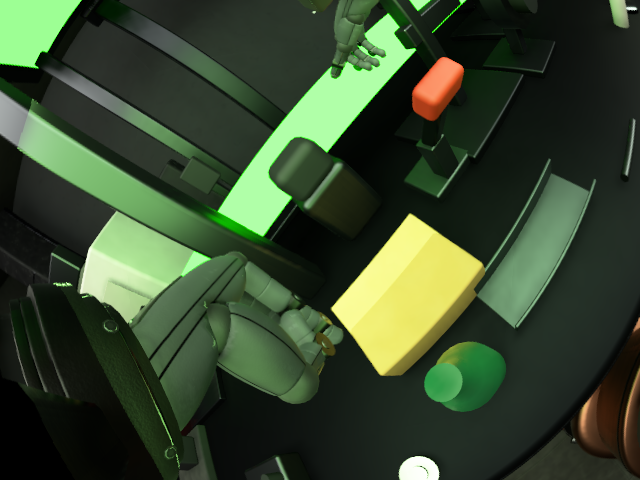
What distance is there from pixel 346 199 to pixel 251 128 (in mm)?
1592

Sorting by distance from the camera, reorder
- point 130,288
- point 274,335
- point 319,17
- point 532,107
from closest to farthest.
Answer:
point 274,335 → point 532,107 → point 130,288 → point 319,17

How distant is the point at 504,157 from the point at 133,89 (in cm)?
204.8

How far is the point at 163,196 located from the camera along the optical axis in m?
0.284

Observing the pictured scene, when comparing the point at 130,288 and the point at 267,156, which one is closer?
the point at 267,156

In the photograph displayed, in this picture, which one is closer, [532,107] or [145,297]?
[532,107]

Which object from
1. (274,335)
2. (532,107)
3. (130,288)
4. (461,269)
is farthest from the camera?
(130,288)

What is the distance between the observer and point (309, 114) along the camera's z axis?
370mm

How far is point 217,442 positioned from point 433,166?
33.22 inches

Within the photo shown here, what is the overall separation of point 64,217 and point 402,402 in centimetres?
249.1

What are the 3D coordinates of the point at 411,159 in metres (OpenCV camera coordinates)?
(0.187, -0.164, 0.462)

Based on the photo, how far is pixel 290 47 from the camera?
146.8 cm

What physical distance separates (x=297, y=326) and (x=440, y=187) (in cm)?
34.5

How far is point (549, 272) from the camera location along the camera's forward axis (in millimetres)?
206

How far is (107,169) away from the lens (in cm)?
22.8

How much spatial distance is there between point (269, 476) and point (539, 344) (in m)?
0.420

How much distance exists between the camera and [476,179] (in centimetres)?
33.8

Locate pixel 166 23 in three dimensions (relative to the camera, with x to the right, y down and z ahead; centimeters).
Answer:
(-107.6, -151.8, 100.4)

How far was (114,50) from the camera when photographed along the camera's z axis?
92.3 centimetres

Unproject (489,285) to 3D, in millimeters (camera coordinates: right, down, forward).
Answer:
(218, 59, 262)

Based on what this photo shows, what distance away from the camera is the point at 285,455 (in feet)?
1.004

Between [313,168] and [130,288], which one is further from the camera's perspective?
[130,288]

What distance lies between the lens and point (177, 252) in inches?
35.22
